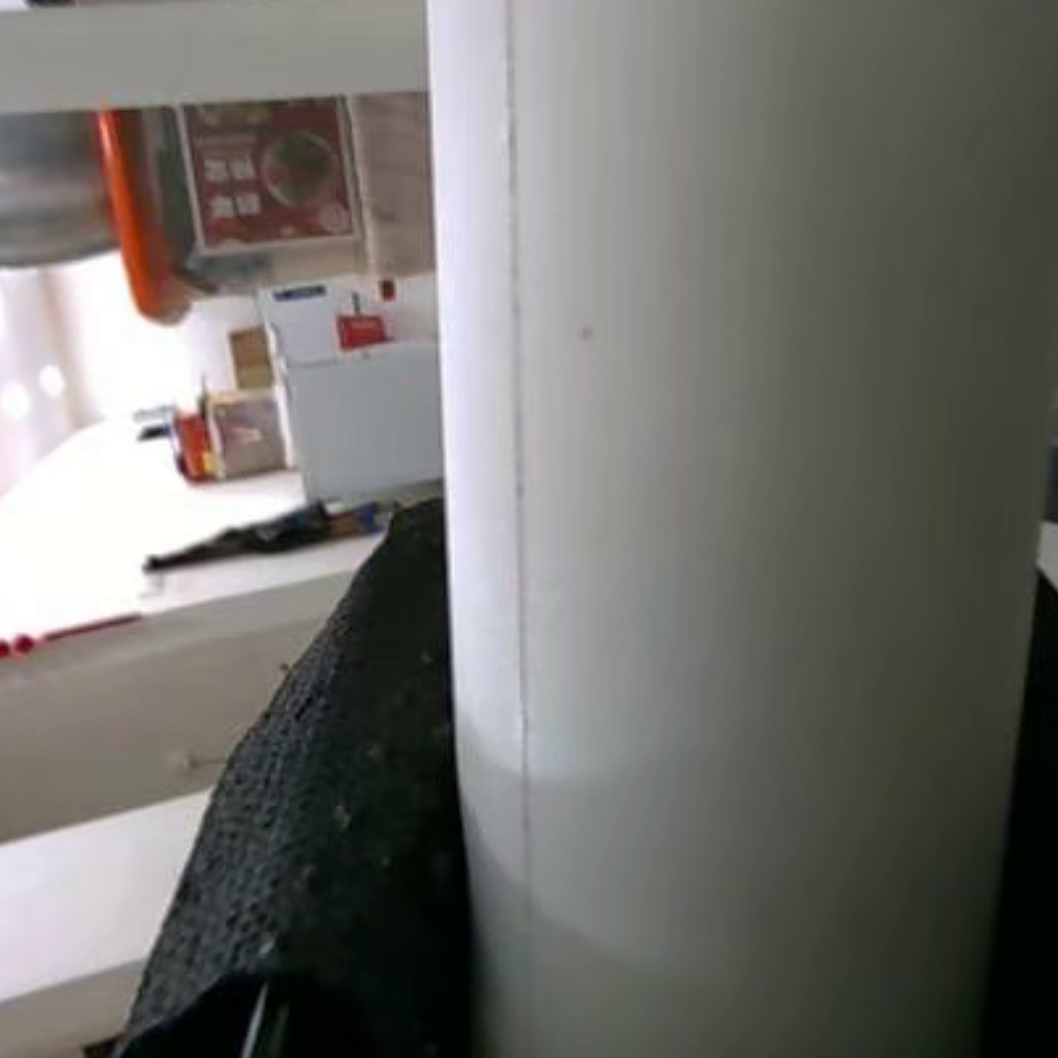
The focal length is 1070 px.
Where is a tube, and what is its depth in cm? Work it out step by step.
Pixel: (767, 402)
Edges: (444, 427), (1046, 427)
Size in the image = 1046 - 444 = 602 px
Physical size ≈ 3.3 cm
Depth = focal length · physical size / size in the image = 1070 · 3.3 / 602 = 5.9 cm
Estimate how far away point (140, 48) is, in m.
0.337
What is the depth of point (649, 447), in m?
0.054
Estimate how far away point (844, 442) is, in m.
0.054
